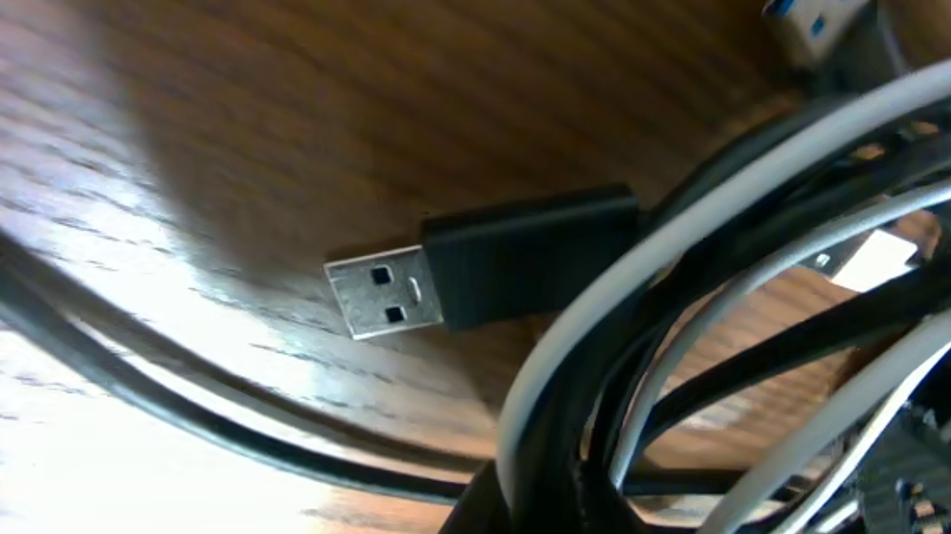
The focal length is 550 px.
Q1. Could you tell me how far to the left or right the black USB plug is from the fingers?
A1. 0.012 m to the left

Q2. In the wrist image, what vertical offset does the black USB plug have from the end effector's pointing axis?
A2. 0.038 m up

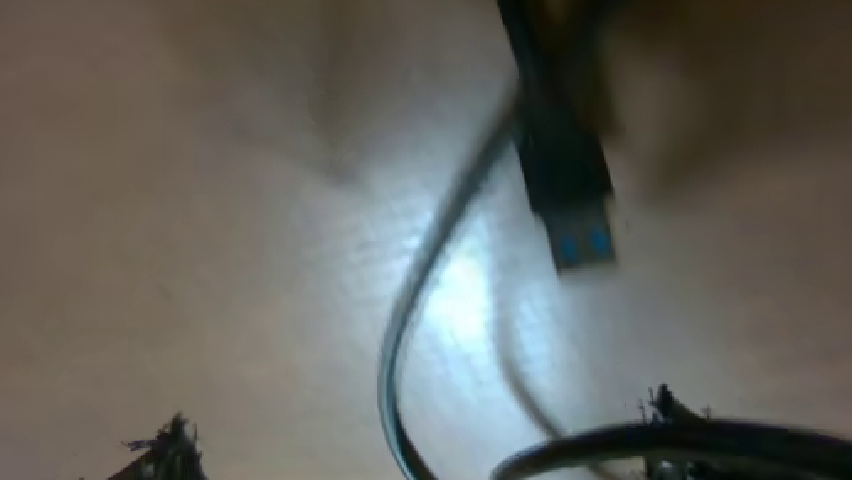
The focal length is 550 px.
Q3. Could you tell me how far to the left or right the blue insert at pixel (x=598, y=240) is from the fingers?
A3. 0.044 m to the right

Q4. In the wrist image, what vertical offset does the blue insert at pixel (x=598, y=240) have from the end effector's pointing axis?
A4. 0.025 m up

